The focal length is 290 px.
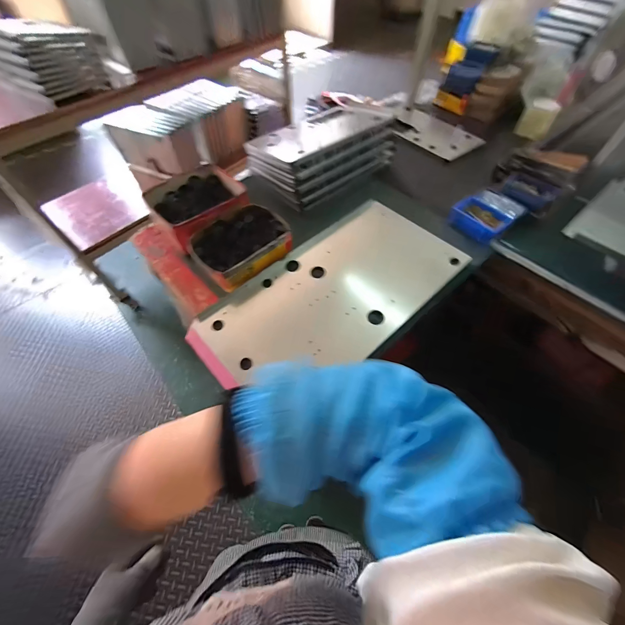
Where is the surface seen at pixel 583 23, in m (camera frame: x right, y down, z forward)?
(1.191, -1.271, 1.258)

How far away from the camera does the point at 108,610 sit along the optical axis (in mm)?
370

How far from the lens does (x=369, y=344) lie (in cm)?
66.3

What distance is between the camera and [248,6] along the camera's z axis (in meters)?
1.292

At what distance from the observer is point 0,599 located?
0.991 metres

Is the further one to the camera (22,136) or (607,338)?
(22,136)

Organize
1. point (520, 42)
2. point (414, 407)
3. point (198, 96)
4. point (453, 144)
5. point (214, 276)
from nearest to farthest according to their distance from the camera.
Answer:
point (414, 407) → point (214, 276) → point (453, 144) → point (520, 42) → point (198, 96)

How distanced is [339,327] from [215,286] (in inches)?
13.32

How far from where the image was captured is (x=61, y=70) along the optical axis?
1039mm

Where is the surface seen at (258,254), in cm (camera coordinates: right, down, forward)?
(-14.1, -15.0, 74.5)

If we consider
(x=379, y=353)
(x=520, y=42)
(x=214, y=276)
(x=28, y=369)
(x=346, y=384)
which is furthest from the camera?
(x=28, y=369)

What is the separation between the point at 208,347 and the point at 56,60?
3.960 ft

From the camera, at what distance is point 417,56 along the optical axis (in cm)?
123.4

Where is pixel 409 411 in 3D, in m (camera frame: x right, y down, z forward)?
(0.067, 0.068, 0.197)

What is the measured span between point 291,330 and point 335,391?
490 mm

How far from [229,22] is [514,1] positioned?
1.243 metres

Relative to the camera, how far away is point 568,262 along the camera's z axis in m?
0.869

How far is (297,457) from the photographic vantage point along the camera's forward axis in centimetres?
19.5

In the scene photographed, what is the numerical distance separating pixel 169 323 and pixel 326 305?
1159 millimetres

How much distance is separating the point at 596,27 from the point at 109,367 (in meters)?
2.730

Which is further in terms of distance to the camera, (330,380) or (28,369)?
(28,369)

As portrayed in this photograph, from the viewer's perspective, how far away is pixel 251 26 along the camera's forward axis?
1.353 meters
